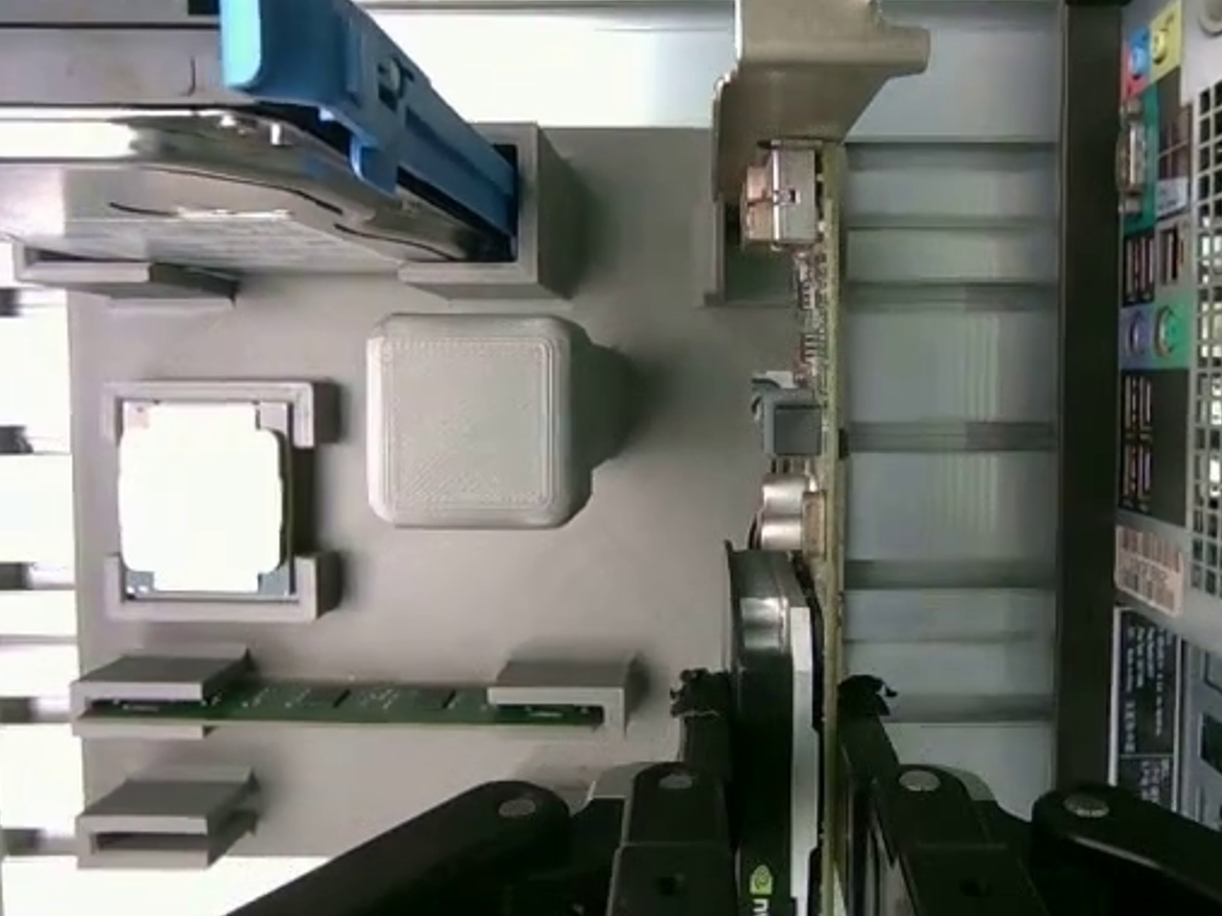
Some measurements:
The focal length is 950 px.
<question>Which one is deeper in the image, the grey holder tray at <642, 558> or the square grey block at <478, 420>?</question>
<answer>The grey holder tray</answer>
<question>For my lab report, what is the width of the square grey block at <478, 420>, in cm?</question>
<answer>Roughly 2.8 centimetres</answer>
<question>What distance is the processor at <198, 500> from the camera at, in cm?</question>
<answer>Roughly 25.3 centimetres</answer>
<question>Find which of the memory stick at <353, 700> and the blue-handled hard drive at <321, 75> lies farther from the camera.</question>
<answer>The memory stick</answer>
